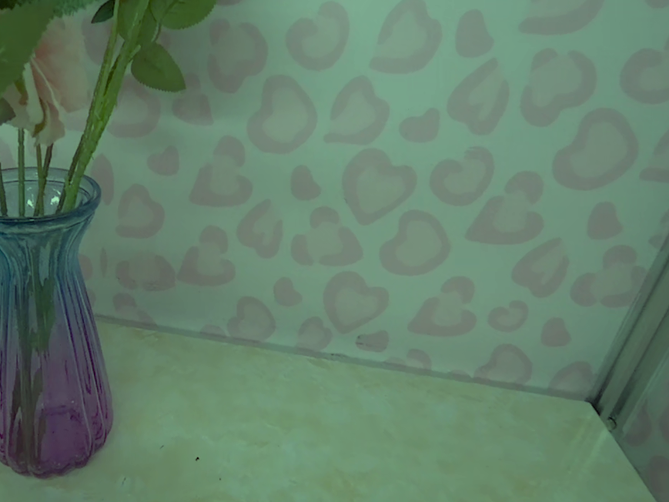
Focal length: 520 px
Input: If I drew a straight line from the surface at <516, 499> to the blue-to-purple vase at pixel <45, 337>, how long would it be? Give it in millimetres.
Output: 415
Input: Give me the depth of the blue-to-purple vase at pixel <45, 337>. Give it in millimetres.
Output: 338
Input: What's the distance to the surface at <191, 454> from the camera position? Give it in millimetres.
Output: 435
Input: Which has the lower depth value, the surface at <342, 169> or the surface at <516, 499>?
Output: surface at <516, 499>
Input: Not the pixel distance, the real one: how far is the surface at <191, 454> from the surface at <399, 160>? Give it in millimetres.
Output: 344
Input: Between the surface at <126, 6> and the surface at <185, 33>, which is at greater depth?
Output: surface at <185, 33>
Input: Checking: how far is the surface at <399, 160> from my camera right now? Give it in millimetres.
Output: 572
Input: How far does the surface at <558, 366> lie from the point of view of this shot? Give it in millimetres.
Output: 670
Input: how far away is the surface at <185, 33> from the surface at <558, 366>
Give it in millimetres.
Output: 540
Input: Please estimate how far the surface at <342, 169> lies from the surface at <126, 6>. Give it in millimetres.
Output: 276
